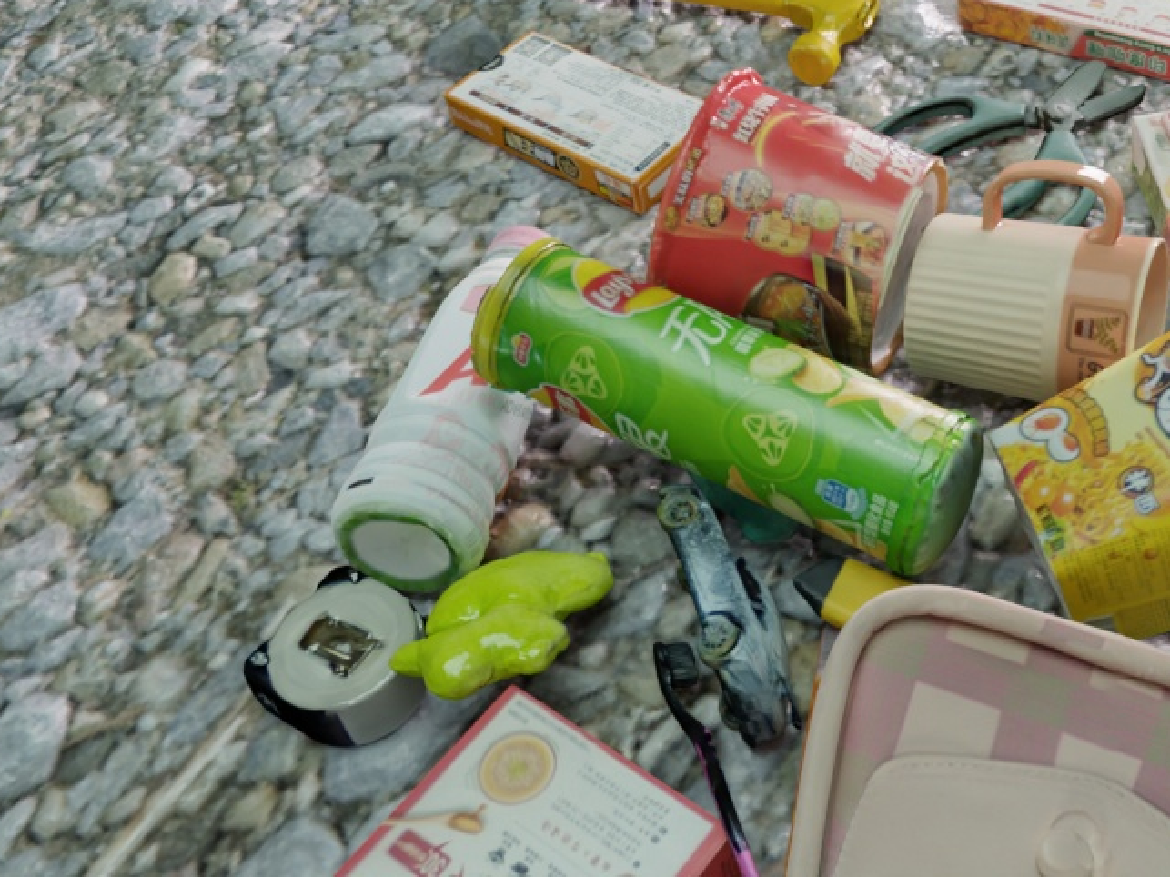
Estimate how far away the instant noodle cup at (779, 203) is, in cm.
79.4
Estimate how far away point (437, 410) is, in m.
0.753
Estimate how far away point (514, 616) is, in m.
0.673
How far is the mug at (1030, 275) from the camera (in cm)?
76.4
